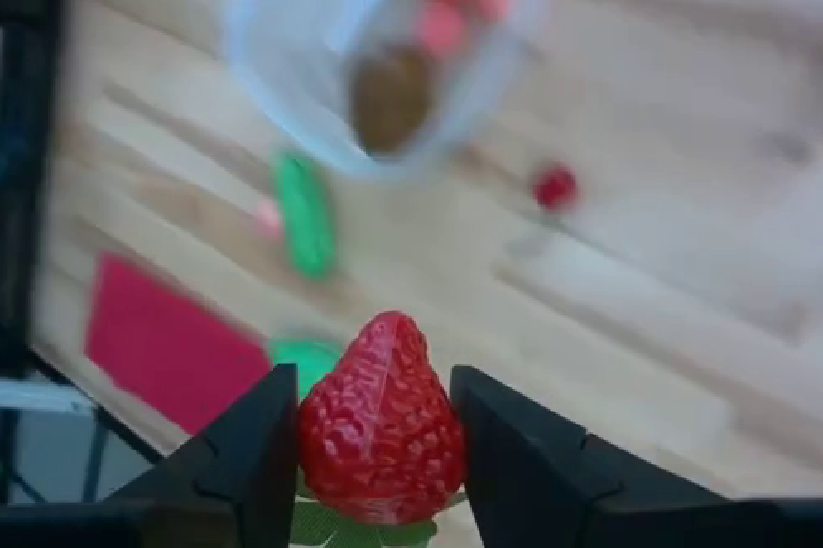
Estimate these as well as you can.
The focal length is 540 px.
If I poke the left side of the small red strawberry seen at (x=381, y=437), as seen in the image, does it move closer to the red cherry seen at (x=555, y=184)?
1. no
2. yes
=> 2
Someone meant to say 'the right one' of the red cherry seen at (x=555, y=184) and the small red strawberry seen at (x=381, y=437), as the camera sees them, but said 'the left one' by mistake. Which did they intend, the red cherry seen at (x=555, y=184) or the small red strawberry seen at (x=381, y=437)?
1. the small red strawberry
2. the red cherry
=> 2
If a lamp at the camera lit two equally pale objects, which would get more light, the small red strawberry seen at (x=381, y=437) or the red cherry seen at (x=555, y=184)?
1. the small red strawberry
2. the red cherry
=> 1
